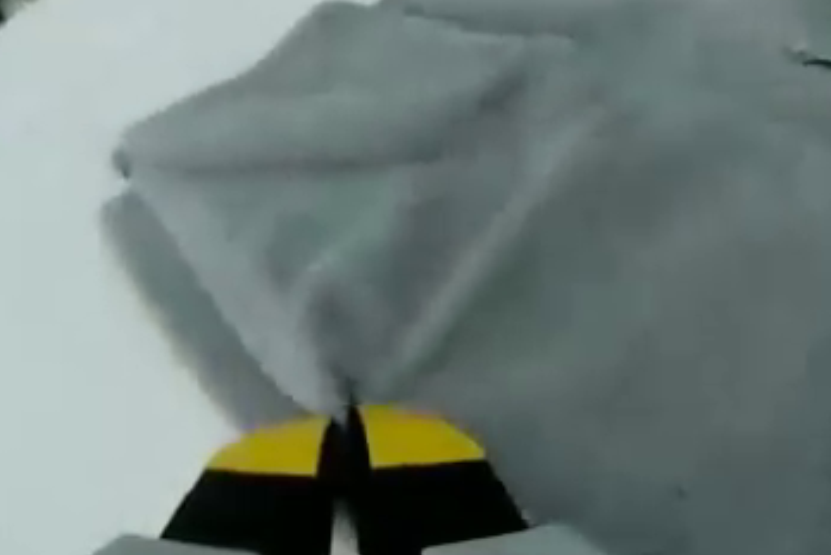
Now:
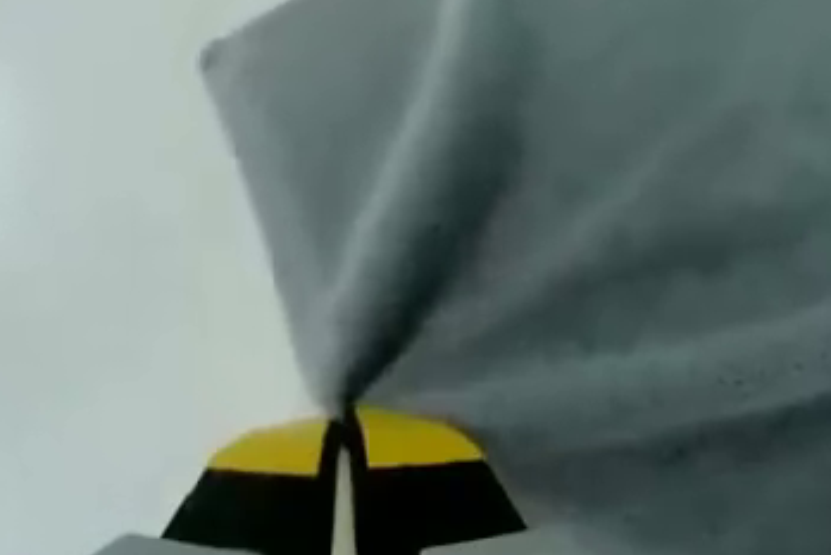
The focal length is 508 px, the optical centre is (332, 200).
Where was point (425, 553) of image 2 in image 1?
on the gripper
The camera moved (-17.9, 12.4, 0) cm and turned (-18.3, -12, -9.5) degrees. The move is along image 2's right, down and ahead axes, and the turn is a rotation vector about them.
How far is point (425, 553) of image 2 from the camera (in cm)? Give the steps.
Match in image 1: it moves with the camera, so can't triangulate
Depth by eye ≈ 5.8 cm
